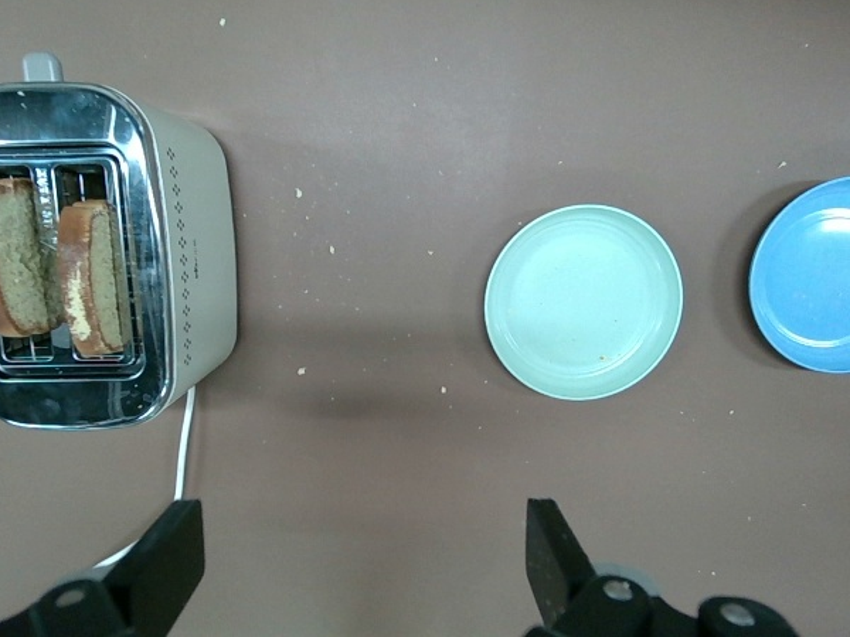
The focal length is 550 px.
For the bread slice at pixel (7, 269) versus the toaster in the camera frame, the vertical direction is down.
The gripper backs away from the bread slice by moving to the right.
The sideways direction that takes the gripper away from the toaster is right.
